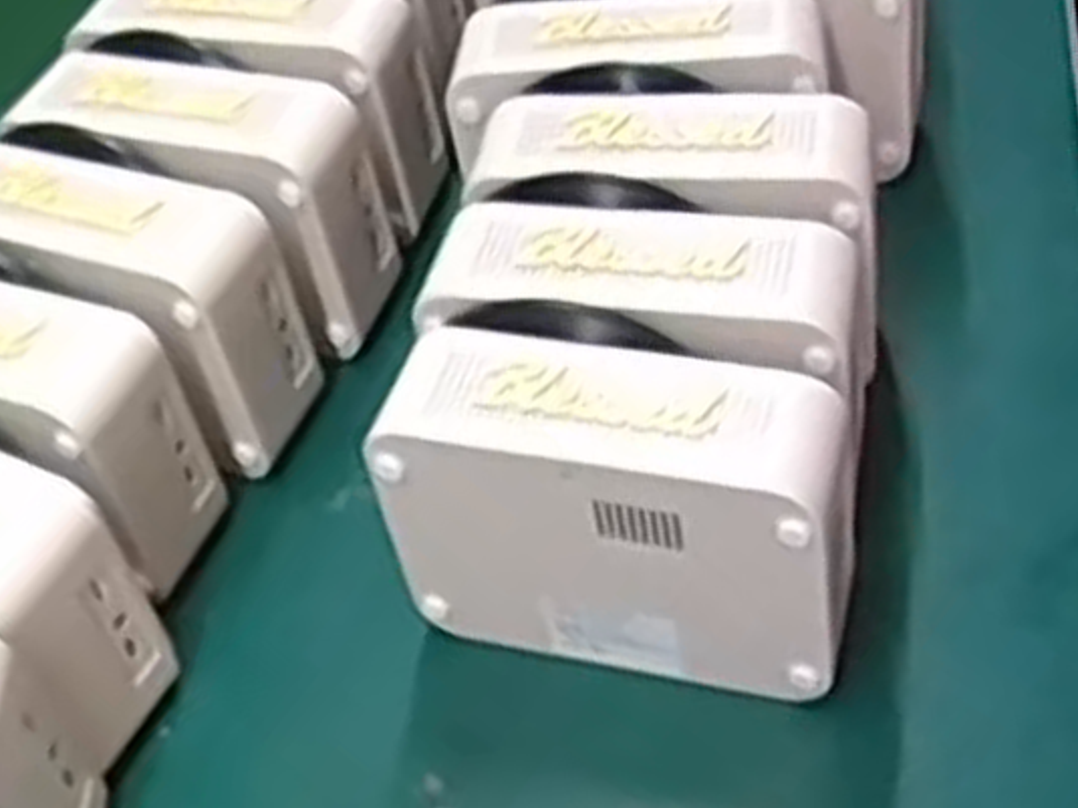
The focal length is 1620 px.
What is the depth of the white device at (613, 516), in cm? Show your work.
Edge pixels: (368, 474), (855, 546)
Physical span ≈ 14.3 cm
Span in pixels = sqrt((855 - 368)^2 + (546 - 474)^2) = 492 px
Distance = focal length * physical span / span in pixels = 1620 * 14.3 / 492 = 47.1 cm
